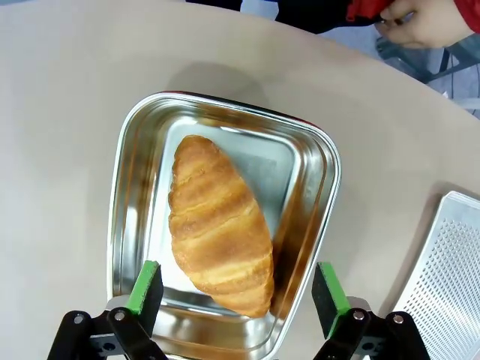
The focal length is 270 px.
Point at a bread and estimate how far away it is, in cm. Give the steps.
Location: (220, 236)
Opposite edges: (171, 233), (265, 220)
Size in pixels = sqrt((265 - 171)^2 + (233 - 220)^2) = 95 px
Real size: about 6.2 cm
Distance = focal length * real size / size in pixels = 270 * 6.2 / 95 = 17.6 cm
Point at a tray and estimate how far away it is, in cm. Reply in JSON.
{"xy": [287, 160], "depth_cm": 19.6}
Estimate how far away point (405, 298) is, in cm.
23.7
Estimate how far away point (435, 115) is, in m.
0.20
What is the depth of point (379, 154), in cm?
20.2
